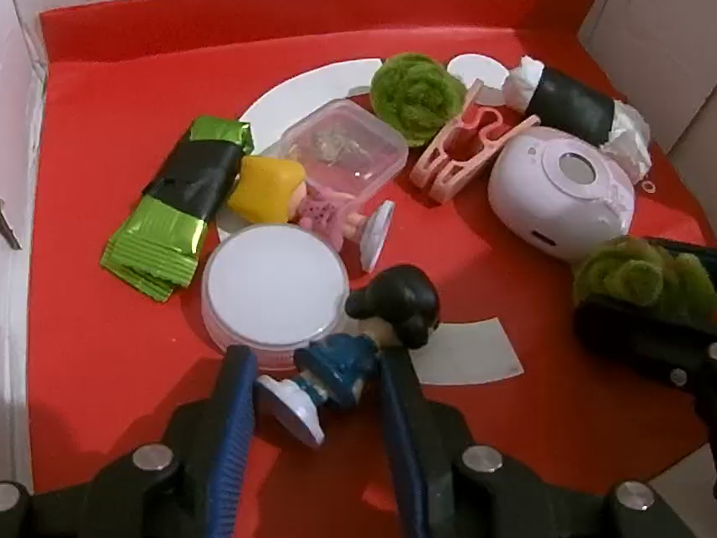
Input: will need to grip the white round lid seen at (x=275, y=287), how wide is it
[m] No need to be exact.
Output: 0.04
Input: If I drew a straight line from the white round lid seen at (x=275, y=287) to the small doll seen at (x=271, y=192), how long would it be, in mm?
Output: 29
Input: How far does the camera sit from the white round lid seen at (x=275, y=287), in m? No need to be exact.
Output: 0.13
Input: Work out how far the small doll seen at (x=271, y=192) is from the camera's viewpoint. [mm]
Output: 142
